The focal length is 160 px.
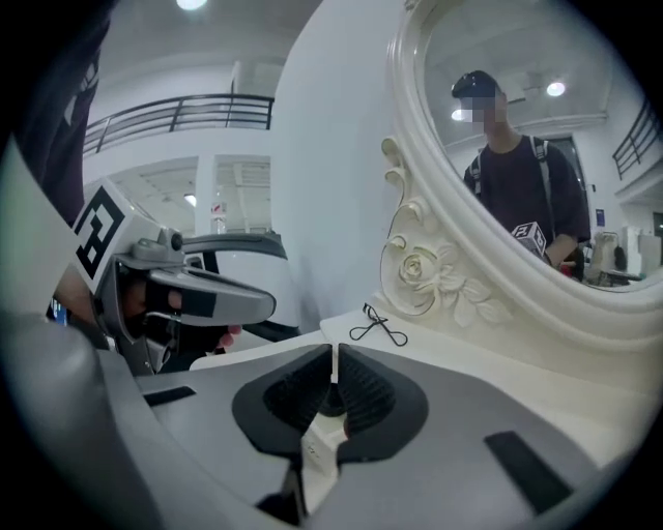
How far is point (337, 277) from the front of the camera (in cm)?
54.5

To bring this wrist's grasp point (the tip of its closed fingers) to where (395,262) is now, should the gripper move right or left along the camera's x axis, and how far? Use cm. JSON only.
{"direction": "right", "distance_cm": 11.3}

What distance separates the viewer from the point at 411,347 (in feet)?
0.617

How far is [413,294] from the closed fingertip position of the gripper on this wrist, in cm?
19.1

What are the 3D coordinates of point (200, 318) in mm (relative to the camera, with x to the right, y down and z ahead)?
(-99, 36, 90)

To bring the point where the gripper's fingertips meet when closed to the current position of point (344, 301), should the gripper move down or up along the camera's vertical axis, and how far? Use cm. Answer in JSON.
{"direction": "down", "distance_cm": 5.9}

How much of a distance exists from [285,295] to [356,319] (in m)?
0.406

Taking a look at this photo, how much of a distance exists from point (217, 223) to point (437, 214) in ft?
2.412

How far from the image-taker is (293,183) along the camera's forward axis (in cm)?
91.3

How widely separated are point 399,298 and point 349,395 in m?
0.216

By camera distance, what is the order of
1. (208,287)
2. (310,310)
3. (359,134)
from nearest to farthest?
(208,287) < (359,134) < (310,310)

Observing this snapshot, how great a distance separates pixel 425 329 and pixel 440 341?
0.035 metres

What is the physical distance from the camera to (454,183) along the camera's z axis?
15.2cm

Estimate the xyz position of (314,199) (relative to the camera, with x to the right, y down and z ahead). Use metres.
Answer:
(-0.094, -0.304, 0.649)

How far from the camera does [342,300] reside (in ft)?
1.748

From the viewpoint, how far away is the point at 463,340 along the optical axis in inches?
6.79

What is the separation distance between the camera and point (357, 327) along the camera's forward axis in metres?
0.239

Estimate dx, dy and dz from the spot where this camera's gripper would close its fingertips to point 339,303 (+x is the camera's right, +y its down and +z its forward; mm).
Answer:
(19, 74, 447)

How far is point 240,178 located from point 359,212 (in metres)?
2.880

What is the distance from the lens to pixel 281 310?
1.937 feet

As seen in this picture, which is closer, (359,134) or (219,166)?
(359,134)

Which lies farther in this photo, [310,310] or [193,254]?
[310,310]

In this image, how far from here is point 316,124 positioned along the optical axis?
0.540 meters

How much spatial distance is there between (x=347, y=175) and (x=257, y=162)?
7.533 ft

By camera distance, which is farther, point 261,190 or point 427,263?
point 261,190

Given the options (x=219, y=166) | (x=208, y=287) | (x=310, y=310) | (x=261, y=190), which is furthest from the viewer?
(x=261, y=190)

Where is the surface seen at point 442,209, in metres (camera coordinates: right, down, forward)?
(0.138, -0.076, 0.172)
